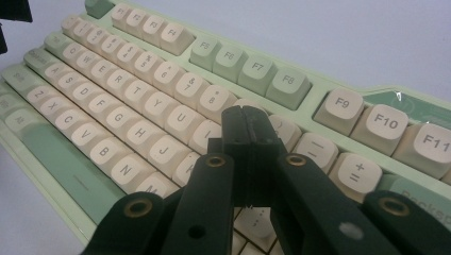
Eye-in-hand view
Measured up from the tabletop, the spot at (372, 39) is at 0.0 cm.
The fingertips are 3.2 cm off the tabletop.
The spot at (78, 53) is 3.2 cm above the tabletop.
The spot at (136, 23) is 3.8 cm above the tabletop.
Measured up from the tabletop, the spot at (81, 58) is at 3.2 cm.
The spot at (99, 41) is 3.5 cm above the tabletop.
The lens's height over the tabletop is 13.2 cm.
